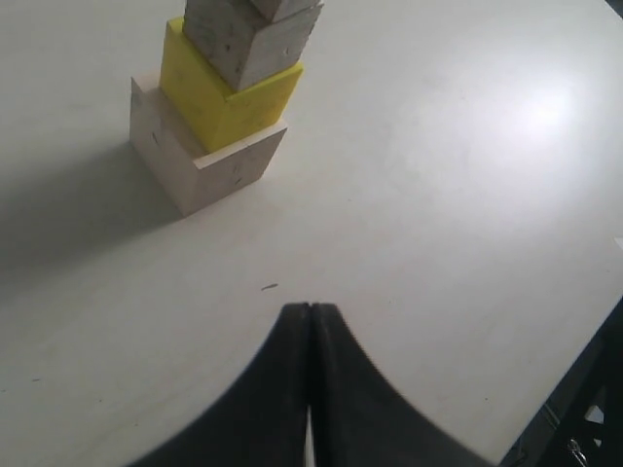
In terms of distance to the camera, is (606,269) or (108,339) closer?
(108,339)

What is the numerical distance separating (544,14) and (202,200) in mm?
595

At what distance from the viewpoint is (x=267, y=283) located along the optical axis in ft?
1.239

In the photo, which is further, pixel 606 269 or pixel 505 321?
pixel 606 269

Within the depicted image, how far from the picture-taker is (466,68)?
22.82 inches

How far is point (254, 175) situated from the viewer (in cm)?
39.8

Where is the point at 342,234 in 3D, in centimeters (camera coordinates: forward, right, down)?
(42.0, 2.9, 2.1)

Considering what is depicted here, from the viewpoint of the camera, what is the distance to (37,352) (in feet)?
1.007

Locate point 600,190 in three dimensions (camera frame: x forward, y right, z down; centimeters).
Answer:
(56.6, 33.9, -2.5)

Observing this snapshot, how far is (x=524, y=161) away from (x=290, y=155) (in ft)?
0.916

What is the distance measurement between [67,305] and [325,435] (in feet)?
0.986

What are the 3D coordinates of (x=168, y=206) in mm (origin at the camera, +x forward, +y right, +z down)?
(377, -111, -4)

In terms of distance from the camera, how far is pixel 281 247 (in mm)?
395

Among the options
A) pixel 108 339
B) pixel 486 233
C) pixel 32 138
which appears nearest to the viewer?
pixel 108 339

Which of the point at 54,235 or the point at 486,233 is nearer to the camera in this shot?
the point at 54,235

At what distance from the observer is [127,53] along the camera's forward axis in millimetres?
426

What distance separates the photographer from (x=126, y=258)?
0.350m

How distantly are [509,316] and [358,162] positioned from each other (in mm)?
199

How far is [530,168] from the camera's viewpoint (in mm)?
541

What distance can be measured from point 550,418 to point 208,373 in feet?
1.284

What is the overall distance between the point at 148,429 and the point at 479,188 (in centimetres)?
37.6

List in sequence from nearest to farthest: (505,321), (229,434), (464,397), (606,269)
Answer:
(229,434) → (464,397) → (505,321) → (606,269)

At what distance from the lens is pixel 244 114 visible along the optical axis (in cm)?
30.1
